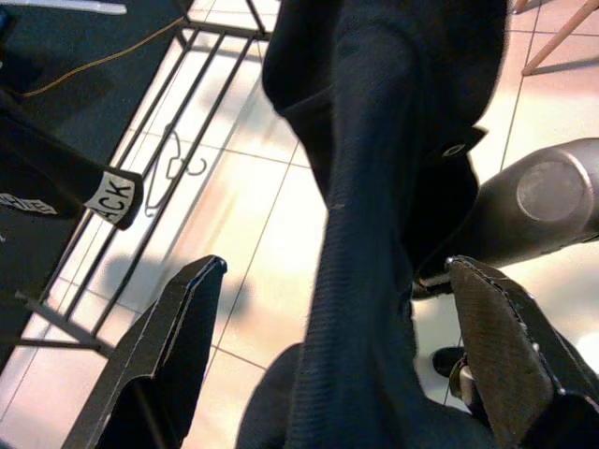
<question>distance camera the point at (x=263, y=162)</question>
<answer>113.7 cm.</answer>
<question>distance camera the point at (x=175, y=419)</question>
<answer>7.4 cm.</answer>
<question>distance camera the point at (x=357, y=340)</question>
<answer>7.8 cm.</answer>
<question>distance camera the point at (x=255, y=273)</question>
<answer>103.0 cm.</answer>
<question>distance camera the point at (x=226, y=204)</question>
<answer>112.1 cm.</answer>
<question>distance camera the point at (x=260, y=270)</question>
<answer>102.9 cm.</answer>
